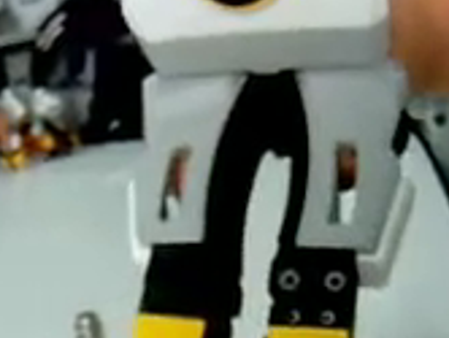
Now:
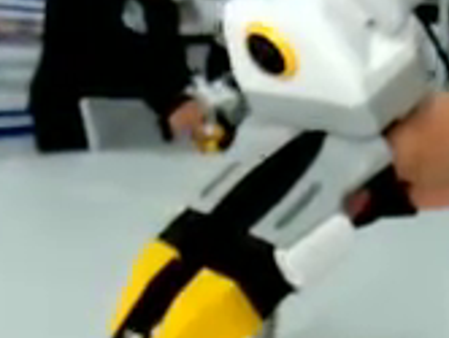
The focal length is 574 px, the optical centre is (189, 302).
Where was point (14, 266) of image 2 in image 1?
out of view
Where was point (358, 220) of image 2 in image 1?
moved
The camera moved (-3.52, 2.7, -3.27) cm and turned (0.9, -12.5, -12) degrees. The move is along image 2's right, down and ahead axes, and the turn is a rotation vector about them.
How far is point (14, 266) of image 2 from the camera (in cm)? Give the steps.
Match in image 1: out of view, so can't triangulate
Estimated depth: about 49.3 cm
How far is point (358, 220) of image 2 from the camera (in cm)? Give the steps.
Match in image 1: it moved, so can't triangulate
Estimated depth: about 23.2 cm
